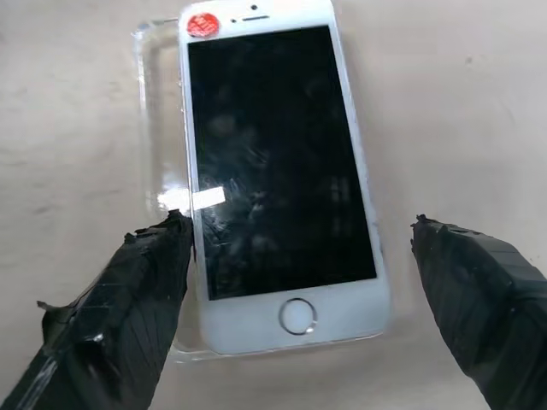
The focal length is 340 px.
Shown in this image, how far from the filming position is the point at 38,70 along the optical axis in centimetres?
12.9

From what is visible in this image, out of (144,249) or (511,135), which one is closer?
(144,249)

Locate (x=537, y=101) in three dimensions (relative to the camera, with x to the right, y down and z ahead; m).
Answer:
(0.100, -0.039, 0.125)

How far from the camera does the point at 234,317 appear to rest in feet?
0.30

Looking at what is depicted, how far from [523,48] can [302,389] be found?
150 mm

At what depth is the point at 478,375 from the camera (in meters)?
0.07

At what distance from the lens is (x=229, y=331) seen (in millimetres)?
92

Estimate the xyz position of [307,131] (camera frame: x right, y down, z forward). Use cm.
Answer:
(1.2, -2.3, 10.3)

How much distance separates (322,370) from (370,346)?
0.64 inches

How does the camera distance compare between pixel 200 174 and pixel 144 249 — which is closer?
pixel 144 249

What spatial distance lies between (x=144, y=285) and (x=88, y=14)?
12.5 centimetres

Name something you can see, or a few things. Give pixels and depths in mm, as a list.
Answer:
- case [158,128]: 123 mm
- phone [278,175]: 100 mm

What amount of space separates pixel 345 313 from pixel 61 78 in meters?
0.13

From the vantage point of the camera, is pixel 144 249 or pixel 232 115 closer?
pixel 144 249

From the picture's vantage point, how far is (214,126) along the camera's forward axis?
0.341 ft

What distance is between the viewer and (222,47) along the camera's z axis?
4.32 inches

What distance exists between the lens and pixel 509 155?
119 millimetres

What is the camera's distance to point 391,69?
12.8 cm
